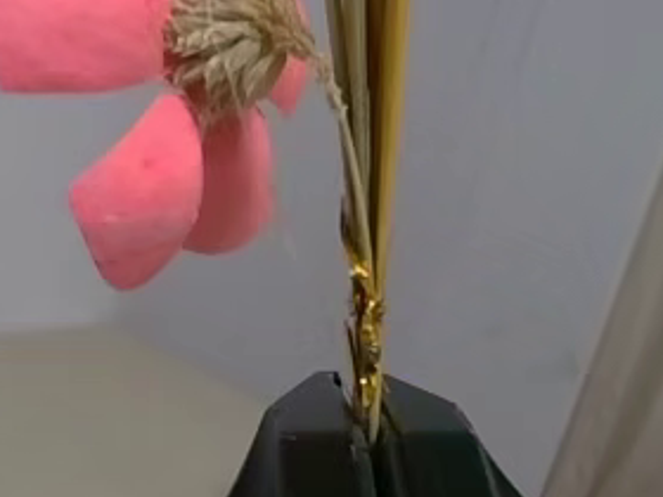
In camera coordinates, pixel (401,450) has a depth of 0.076 metres.
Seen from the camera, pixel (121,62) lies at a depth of 0.104 metres.
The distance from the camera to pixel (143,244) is 0.097 metres.
